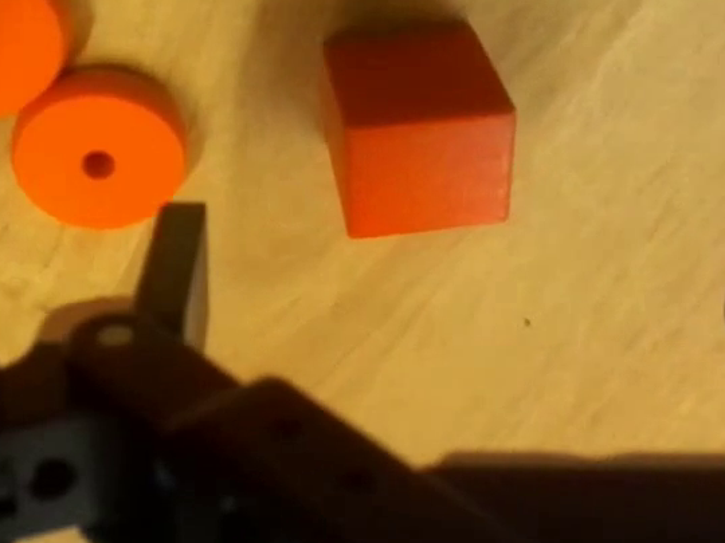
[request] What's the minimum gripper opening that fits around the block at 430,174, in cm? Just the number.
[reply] 3.4
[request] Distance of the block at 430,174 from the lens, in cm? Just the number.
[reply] 18.3
